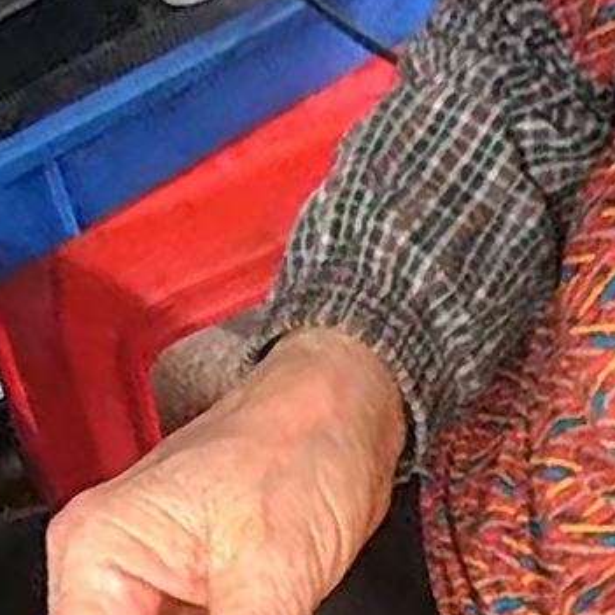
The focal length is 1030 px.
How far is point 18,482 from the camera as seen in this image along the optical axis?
1.088m

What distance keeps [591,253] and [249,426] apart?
96mm

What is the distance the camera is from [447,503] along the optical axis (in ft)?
1.156

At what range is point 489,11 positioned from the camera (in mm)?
361

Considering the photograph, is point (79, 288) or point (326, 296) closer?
point (326, 296)

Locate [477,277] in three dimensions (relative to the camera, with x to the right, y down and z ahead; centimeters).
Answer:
(4.8, -0.8, 29.5)

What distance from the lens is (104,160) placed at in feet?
1.717

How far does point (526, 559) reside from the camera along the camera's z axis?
0.304m

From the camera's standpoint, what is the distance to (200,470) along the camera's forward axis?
0.759ft

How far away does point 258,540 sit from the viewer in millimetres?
222

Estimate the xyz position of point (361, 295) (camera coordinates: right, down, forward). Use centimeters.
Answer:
(1.4, -0.3, 27.3)

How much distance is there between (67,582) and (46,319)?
37.0 centimetres

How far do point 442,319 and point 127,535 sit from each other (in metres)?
0.109

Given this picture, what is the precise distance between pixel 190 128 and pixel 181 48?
0.154ft

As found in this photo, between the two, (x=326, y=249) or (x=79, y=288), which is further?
(x=79, y=288)

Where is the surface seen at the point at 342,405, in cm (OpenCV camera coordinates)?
(0.8, 2.4, 24.6)

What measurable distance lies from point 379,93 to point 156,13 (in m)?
0.170

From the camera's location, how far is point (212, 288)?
61.8 cm

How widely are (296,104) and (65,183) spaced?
0.512 ft

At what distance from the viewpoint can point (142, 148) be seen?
537 millimetres
